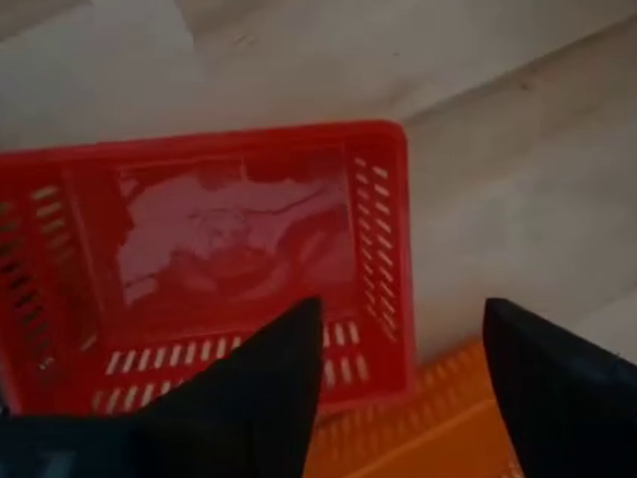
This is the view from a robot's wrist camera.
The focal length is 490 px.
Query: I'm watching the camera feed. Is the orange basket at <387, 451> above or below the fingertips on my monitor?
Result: The orange basket at <387, 451> appears below the fingertips in the picture.
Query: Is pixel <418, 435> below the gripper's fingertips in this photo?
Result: Yes.
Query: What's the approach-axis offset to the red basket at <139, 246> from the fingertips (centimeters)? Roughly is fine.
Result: The axial distance from the jaws to the red basket at <139, 246> is 10 cm.
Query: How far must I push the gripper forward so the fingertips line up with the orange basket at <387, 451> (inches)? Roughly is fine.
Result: Looking down the gripper's axis, the fingertips are behind the orange basket at <387, 451> by 3 in.
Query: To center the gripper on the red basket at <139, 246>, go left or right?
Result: To reach the red basket at <139, 246>, the hand has to go left.
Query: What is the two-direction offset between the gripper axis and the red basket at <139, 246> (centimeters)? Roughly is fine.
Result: In the gripper's frame, pointing the fingers straight at the red basket at <139, 246> calls for a shift of 11 cm left and 2 cm down.
